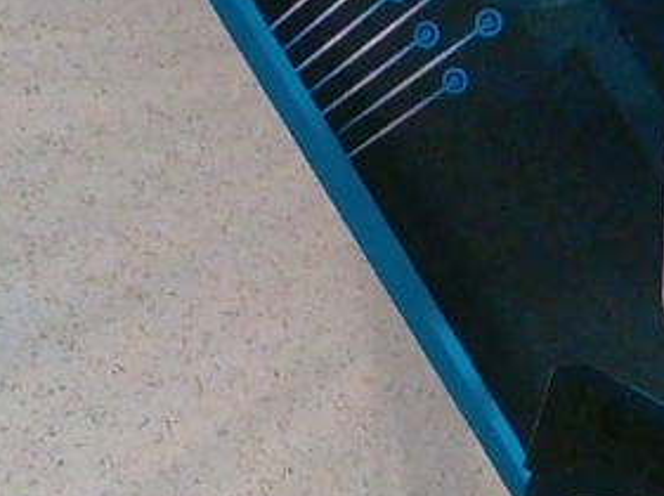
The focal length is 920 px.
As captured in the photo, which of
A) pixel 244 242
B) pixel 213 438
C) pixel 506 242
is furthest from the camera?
pixel 506 242

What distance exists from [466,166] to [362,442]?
219mm

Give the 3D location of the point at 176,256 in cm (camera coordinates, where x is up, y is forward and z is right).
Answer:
(-0.5, 48.0, -8.2)

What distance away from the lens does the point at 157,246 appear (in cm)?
47.3

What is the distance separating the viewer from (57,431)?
0.37m

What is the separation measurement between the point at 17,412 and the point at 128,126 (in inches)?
7.64

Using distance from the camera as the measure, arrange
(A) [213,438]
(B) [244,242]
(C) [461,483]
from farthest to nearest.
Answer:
(C) [461,483] > (B) [244,242] > (A) [213,438]

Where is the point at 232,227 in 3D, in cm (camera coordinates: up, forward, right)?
(1.1, 52.6, -5.7)

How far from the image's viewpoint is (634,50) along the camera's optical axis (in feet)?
1.90

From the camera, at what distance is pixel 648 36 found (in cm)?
57.2

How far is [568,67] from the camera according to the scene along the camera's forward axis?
598 mm

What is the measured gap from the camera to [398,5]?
25.28 inches

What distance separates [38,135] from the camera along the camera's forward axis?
0.45 metres

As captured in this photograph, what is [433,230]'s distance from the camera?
2.184ft

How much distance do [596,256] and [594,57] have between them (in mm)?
125

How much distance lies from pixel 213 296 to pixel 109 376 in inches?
3.67

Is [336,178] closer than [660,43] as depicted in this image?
No

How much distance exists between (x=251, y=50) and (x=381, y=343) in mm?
226

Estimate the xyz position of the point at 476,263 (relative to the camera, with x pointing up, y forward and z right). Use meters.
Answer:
(-0.012, 0.657, 0.100)

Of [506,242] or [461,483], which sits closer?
[461,483]

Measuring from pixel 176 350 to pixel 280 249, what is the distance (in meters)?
0.12

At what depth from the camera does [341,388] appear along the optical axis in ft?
1.74

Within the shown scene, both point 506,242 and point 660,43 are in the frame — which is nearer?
point 660,43
